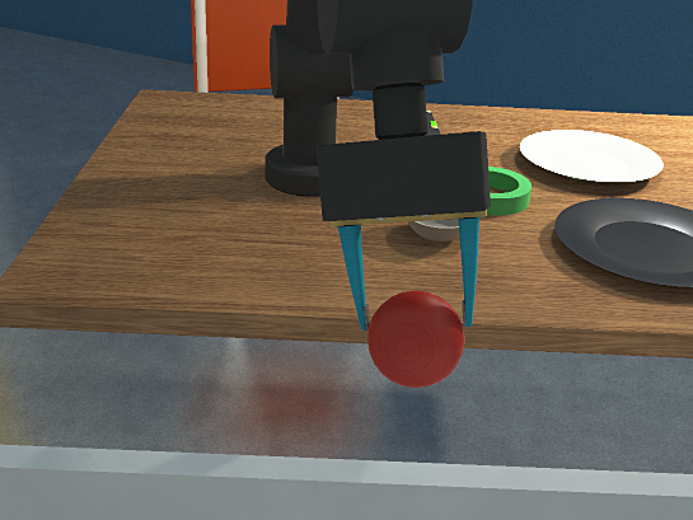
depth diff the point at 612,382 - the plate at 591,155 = 33 in
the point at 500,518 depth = 21 in
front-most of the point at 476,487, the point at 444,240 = the point at 476,487
